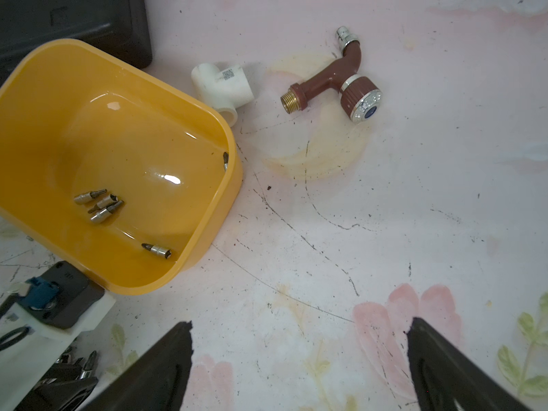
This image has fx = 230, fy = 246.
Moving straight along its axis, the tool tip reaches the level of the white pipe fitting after 202mm.
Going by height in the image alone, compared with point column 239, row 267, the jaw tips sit lower.
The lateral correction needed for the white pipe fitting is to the left.
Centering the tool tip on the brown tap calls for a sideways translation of 44mm to the right.
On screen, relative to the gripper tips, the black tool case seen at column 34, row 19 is higher.
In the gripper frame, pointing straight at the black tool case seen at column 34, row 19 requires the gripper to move up.
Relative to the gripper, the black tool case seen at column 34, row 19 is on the left.
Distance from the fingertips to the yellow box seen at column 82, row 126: 347mm.
